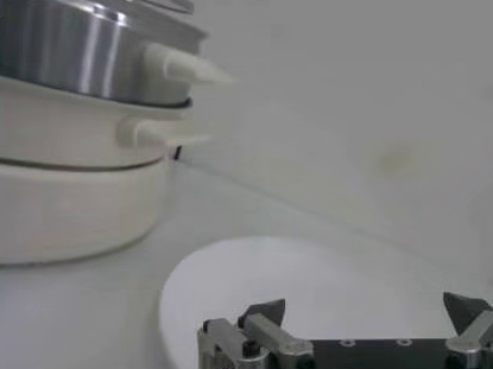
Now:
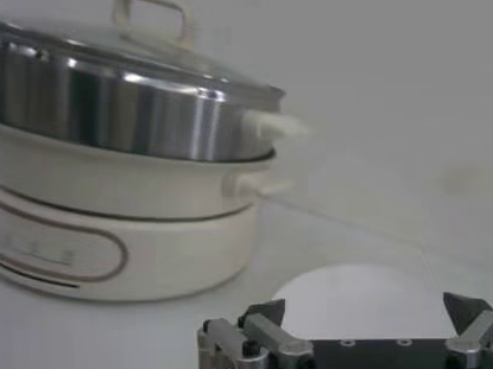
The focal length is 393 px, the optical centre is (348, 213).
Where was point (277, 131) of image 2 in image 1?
[189, 72]
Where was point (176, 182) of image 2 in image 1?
[57, 117]
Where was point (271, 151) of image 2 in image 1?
[187, 100]
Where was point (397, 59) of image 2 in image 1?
[340, 27]
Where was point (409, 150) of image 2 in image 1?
[345, 124]
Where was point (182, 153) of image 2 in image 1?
[66, 83]
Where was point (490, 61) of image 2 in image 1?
[433, 40]
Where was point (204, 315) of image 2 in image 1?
[92, 282]
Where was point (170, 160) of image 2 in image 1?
[48, 89]
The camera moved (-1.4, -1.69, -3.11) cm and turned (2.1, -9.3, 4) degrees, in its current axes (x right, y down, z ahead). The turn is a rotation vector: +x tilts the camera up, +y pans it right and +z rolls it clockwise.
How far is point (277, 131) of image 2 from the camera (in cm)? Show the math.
Match in image 1: (189, 72)
Lens distortion: small
Corrected for the turn = (189, 72) rotated by (-2.1, 9.3, -4) degrees = (252, 103)
Disparity in y = 103 - 131 = -28 px
Pixels from centre = 103 - 213 = -110 px
Depth = (focal length * move down - pixels from centre * move ahead) / disparity = (393 * (-1.69) - (-110) * (-3.11)) / (-28) = (-664.17 - 342.1) / (-28) = -1006.27 / (-28) = 35.9 cm
